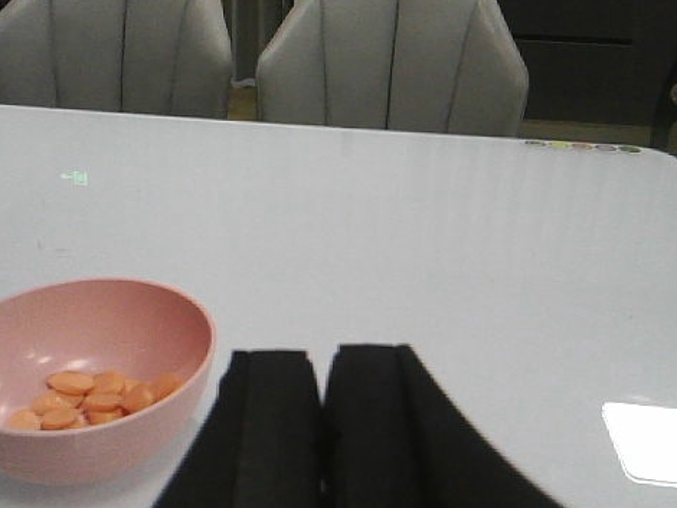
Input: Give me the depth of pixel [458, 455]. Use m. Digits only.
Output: 0.086
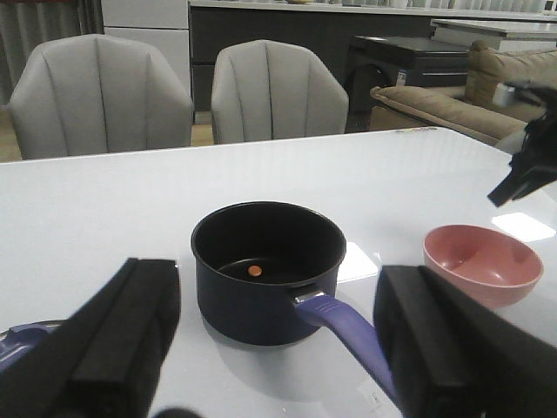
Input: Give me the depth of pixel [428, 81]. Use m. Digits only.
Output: 2.013
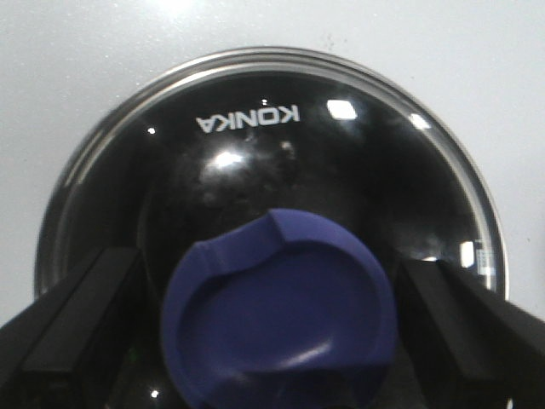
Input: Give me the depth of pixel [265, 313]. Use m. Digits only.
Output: 0.107
